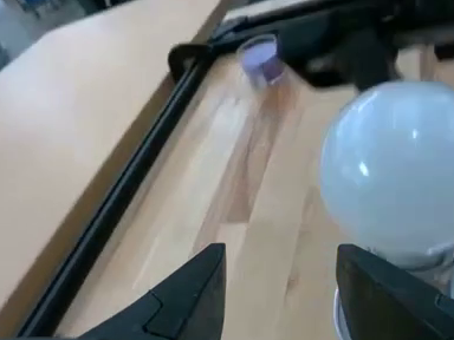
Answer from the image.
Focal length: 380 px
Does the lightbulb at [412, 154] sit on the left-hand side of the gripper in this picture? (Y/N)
N

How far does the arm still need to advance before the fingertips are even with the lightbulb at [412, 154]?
Estimated 27 mm.

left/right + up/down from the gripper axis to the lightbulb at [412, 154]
The gripper should go 44 mm to the right and 25 mm up.

